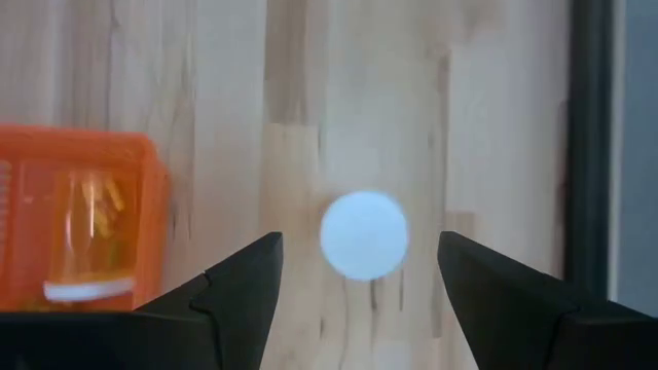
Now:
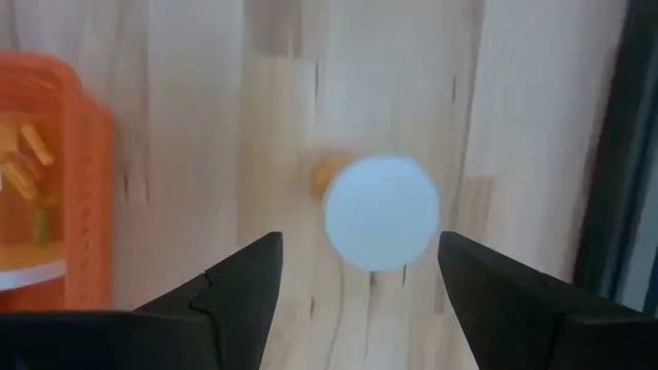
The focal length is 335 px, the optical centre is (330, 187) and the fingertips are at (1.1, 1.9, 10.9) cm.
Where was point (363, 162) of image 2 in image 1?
[350, 195]
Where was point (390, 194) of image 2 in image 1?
[370, 219]
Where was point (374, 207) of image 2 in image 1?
[359, 228]
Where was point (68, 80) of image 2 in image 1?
[148, 148]
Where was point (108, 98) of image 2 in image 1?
[167, 159]
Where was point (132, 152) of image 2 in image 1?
[179, 199]
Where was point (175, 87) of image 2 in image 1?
[213, 149]
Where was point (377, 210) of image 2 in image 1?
[361, 231]
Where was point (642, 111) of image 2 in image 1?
[593, 151]
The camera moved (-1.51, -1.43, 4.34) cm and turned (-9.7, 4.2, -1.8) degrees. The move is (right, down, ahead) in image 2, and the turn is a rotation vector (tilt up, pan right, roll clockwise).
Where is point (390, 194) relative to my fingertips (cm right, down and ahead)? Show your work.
Same point in image 1: (370, 219)
Lens distortion: small
With the camera's turn undone = (370, 219) rotated by (9.7, -4.2, 1.8) degrees = (345, 163)
Parallax in x = 345 - 390 = -45 px
Pixels from centre = 345 - 330 = 15 px
Depth = (focal length * move right - pixels from centre * move ahead) / parallax = (335 * (-1.51) - 15 * 4.34) / (-45) = (-505.85 - 65.1) / (-45) = -570.95 / (-45) = 12.7 cm
Right of the camera = (x - centre x) * depth / focal length = (390 - 330) * 12.7 / 335 = 2.3 cm
Down from the camera = (y - centre y) * depth / focal length = (194 - 187) * 12.7 / 335 = 0.3 cm
From the fingertips = (right, down, depth) - fingertips = (2.3, 0.3, 12.7) - (1.1, 1.9, 10.9) = (1.2, -1.6, 1.8) cm
Between the fingers? no
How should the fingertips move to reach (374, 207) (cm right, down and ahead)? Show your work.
Same point in image 1: (359, 228)
Lens distortion: small
With the camera's turn undone = (359, 228) rotated by (9.7, -4.2, 1.8) degrees = (334, 172)
Parallax in x = 334 - 374 = -40 px
Pixels from centre = 334 - 330 = 4 px
Depth = (focal length * move right - pixels from centre * move ahead) / parallax = (335 * (-1.51) - 4 * 4.34) / (-40) = (-505.85 - 17.36) / (-40) = -523.21 / (-40) = 13.1 cm
Right of the camera = (x - centre x) * depth / focal length = (374 - 330) * 13.1 / 335 = 1.7 cm
Down from the camera = (y - centre y) * depth / focal length = (207 - 187) * 13.1 / 335 = 0.8 cm
From the fingertips = (right, down, depth) - fingertips = (1.7, 0.8, 13.1) - (1.1, 1.9, 10.9) = (0.6, -1.1, 2.2) cm
Between the fingers? no
